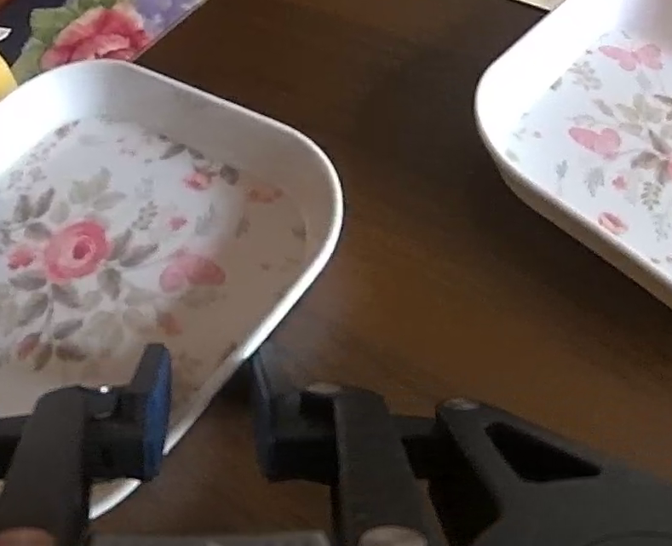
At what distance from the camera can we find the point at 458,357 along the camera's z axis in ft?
0.57

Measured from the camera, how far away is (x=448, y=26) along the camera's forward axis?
0.25m

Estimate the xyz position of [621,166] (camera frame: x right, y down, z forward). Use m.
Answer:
(0.100, -0.034, 0.201)

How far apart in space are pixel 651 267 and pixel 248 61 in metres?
0.17

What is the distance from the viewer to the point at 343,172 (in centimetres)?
21.2

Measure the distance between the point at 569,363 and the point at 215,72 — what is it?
174 millimetres

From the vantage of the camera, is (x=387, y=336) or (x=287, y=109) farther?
(x=287, y=109)

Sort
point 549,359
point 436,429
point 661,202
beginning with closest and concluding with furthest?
point 436,429 → point 549,359 → point 661,202

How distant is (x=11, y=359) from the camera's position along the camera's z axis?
155 millimetres

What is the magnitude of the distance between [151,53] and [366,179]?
0.392 ft

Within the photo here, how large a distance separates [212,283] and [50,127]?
0.302ft

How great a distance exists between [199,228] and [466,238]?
8.1cm

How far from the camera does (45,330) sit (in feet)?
0.53

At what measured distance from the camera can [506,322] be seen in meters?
0.18

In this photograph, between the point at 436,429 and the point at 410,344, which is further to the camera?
the point at 410,344

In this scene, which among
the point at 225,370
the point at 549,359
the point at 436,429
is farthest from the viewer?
the point at 549,359

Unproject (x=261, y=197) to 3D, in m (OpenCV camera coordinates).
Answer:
(-0.022, -0.022, 0.183)

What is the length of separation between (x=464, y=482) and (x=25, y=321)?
134 millimetres

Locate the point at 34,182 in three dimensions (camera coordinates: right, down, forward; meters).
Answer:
(-0.099, -0.029, 0.190)

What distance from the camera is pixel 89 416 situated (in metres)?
0.09

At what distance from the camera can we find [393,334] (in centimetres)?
17.8

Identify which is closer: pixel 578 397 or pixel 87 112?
pixel 578 397

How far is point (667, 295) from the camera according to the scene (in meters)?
0.17
